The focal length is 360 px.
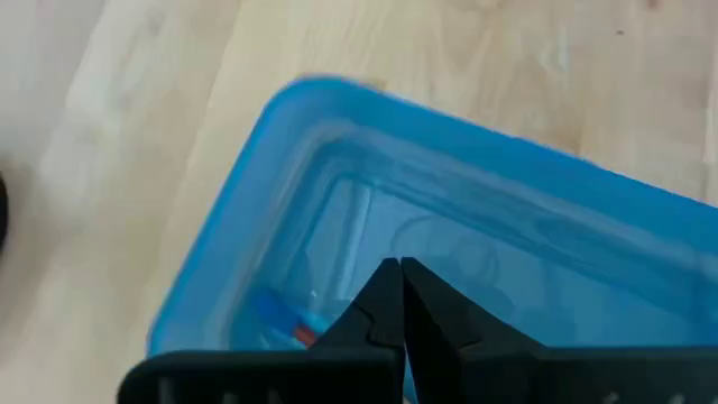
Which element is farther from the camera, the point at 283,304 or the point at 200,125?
the point at 200,125

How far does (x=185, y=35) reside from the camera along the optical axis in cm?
21.1

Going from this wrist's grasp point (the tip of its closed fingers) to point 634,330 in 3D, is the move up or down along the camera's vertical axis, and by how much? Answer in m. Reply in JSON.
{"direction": "down", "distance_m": 0.028}

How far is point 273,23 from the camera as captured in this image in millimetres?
202

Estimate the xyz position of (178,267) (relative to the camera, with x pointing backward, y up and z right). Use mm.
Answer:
(-180, -30, -91)

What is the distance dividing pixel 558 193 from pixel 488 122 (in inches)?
1.71

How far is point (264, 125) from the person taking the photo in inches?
6.99

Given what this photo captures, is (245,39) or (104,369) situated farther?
(245,39)

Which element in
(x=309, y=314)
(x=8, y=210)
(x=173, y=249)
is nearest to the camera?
(x=309, y=314)

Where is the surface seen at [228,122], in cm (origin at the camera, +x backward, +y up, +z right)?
(-19.3, 4.4, -7.1)

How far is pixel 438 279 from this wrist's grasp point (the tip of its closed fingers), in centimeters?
2.2

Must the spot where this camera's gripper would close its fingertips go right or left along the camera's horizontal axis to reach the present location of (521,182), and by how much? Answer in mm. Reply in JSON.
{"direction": "right", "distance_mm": 58}

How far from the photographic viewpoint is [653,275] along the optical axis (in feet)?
0.459

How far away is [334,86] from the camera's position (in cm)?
17.4

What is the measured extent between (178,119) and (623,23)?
8.92 inches

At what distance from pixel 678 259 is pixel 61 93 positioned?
12.96 inches

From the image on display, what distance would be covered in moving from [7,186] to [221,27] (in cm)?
15.7

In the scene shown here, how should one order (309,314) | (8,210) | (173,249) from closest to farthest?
(309,314), (173,249), (8,210)

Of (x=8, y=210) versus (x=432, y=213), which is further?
(x=8, y=210)

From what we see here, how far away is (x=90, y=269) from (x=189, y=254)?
6.1cm

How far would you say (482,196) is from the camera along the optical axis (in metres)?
0.158

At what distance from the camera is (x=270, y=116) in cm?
17.7

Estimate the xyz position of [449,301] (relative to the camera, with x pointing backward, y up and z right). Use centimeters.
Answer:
(-7.6, -2.0, 1.8)

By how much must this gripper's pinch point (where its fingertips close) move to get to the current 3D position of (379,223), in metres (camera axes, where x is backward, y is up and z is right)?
(-0.056, 0.011, -0.002)

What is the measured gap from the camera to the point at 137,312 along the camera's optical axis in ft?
0.587

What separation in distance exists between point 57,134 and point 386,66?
7.77 inches

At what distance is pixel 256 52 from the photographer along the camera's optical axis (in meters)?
0.199
